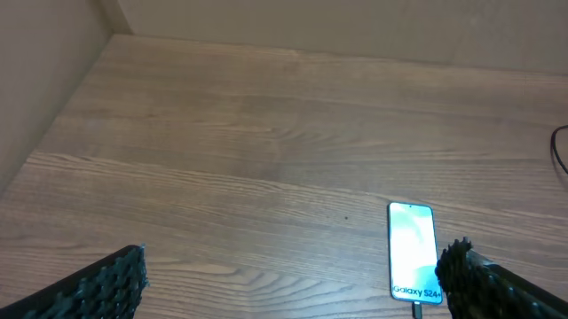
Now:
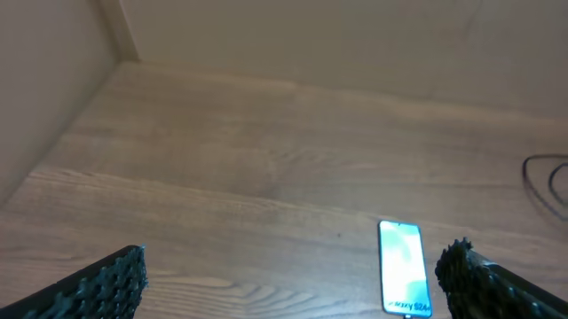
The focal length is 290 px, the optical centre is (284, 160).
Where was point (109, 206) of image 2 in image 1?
[108, 192]
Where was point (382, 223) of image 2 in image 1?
[392, 205]
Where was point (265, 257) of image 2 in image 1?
[269, 242]
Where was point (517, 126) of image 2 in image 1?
[548, 91]
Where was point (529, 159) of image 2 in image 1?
[559, 130]
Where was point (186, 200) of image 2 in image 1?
[186, 184]
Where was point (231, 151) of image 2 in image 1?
[231, 129]
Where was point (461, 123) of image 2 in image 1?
[483, 90]
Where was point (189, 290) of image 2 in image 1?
[191, 277]
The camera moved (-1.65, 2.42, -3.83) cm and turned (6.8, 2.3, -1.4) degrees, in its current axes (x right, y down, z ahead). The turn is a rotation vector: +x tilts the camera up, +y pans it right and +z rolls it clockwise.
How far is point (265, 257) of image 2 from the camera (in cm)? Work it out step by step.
Same point in image 1: (269, 242)
Lens distortion: small
Corrected for the turn = (269, 242) rotated by (-6.8, -2.3, 1.4) degrees = (254, 280)
Shift in y = 280 - 257 = 23 px
Pixels from centre = 280 - 160 = 120 px
Depth = (focal length · move down - pixels from centre · move ahead) / shift = (290 · 2.42 - 120 · (-3.83)) / 23 = (701.8 - (-459.6)) / 23 = 1161.4 / 23 = 50.5 cm
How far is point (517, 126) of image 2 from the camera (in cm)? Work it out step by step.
Same point in image 1: (548, 91)
Lens distortion: small
Corrected for the turn = (548, 91) rotated by (-6.8, -2.3, 1.4) degrees = (524, 134)
Shift in y = 134 - 126 = 8 px, too small to triangulate
Estimated depth ≈ 73.1 cm
